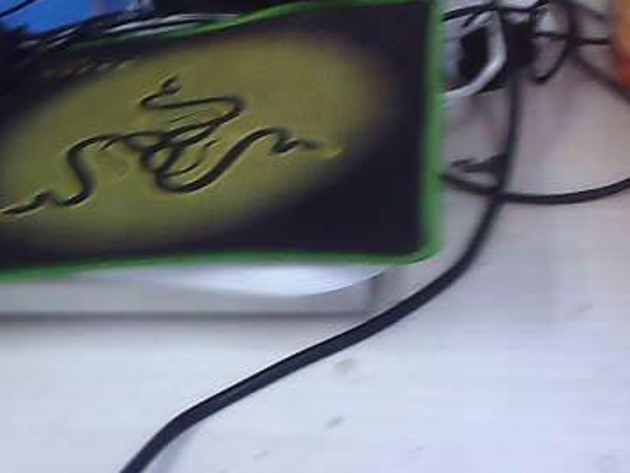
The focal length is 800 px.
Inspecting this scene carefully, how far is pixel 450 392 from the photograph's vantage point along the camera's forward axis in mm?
318

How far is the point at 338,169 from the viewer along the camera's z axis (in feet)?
1.10

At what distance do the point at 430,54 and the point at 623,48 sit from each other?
14.3cm

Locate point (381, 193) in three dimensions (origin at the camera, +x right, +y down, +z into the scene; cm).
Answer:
(2.6, -1.7, 31.6)

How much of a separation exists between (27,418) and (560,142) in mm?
312

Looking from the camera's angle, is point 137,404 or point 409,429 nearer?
point 409,429

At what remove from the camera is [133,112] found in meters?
0.41

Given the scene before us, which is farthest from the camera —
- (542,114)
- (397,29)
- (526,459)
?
(542,114)

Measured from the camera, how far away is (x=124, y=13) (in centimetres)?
54.1

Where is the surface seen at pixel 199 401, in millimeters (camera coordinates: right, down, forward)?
(-48, 68, 331)

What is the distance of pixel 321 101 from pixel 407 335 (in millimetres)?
119

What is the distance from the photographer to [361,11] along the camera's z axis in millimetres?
466

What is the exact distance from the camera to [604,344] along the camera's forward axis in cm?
32.9

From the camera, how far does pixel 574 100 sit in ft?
1.62

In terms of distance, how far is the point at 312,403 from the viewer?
0.32 meters

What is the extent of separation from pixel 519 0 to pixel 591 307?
0.940 feet

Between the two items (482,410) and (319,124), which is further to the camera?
(319,124)

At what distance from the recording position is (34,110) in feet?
1.43

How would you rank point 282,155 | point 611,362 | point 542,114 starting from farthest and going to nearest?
point 542,114 → point 282,155 → point 611,362

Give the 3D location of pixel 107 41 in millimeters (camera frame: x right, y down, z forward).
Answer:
(-135, -127, 511)

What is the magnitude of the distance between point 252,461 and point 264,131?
5.88 inches

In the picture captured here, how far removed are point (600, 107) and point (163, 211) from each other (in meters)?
0.28

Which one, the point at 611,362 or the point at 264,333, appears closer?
the point at 611,362
